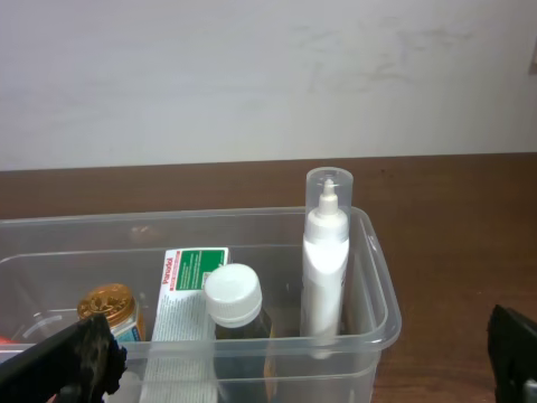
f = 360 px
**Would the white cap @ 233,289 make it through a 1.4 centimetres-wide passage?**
no

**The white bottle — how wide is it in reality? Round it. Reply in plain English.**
That'd be about 3 centimetres.

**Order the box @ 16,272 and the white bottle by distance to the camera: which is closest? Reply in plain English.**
That would be the white bottle.

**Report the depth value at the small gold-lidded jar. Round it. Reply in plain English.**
It's 28 centimetres away.

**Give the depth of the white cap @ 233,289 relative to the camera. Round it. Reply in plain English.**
I'd say 19 centimetres.

